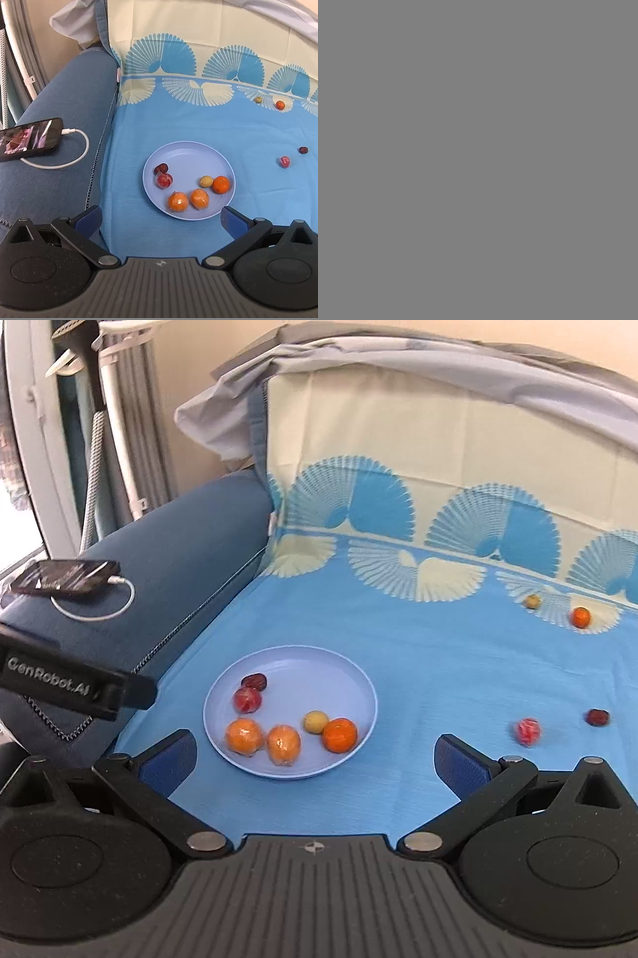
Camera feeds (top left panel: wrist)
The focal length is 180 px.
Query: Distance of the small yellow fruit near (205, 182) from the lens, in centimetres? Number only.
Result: 37.3
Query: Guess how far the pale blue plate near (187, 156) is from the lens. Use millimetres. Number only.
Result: 432
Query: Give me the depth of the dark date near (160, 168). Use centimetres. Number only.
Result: 39.6
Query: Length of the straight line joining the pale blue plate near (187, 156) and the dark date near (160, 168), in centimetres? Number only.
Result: 7.9
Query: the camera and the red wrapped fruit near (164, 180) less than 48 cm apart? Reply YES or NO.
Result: YES
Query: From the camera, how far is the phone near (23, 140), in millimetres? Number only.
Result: 242
